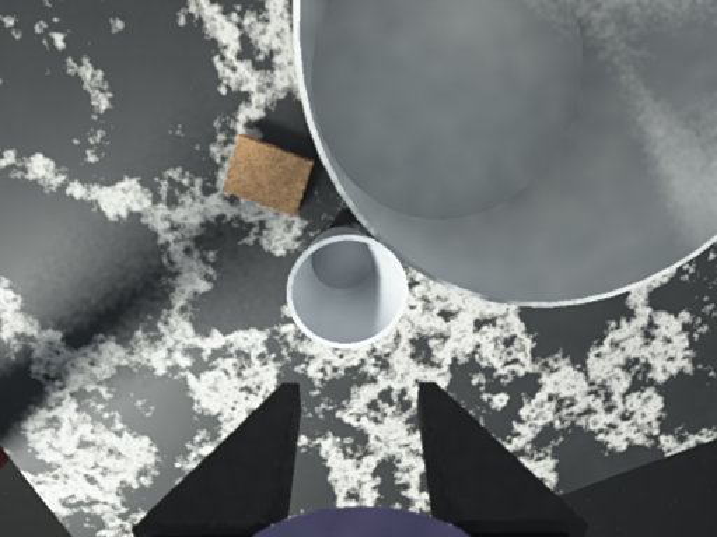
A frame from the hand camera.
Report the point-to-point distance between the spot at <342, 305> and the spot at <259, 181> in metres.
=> 0.11 m.
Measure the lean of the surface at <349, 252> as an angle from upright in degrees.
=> 90 degrees.
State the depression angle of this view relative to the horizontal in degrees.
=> 72 degrees.
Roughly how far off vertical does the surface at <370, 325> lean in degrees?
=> 9 degrees.
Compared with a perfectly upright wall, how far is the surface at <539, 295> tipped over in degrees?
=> 1 degree.
